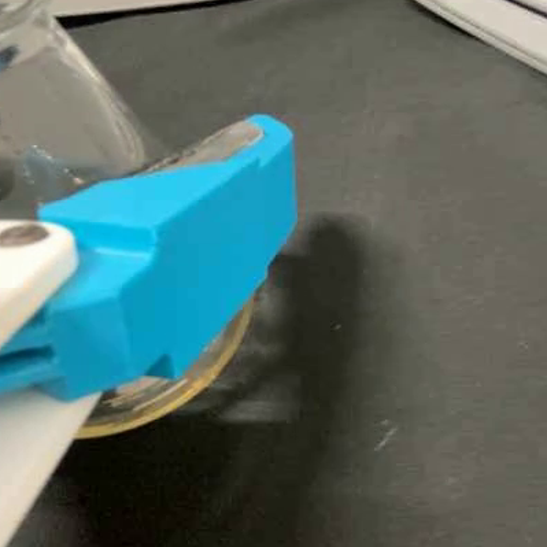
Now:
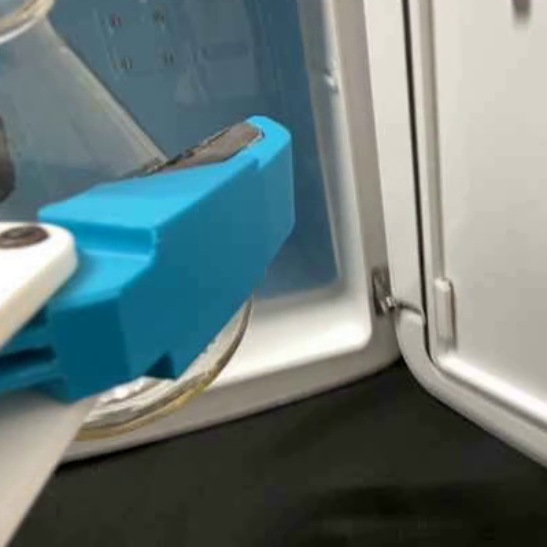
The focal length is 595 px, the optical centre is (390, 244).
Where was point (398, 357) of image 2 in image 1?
out of view
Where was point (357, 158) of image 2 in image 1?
out of view
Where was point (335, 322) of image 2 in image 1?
out of view
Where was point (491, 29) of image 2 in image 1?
out of view
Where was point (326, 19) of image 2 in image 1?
out of view
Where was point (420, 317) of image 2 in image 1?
out of view
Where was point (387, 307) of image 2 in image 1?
out of view
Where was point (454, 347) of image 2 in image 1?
out of view
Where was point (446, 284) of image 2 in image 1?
out of view
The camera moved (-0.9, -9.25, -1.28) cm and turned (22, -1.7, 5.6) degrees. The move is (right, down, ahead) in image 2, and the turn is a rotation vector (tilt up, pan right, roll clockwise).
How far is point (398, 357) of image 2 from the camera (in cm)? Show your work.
Same point in image 1: out of view, so can't triangulate
Depth ≈ 38.1 cm
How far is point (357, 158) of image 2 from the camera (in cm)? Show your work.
Same point in image 1: out of view, so can't triangulate
Depth ≈ 32.4 cm
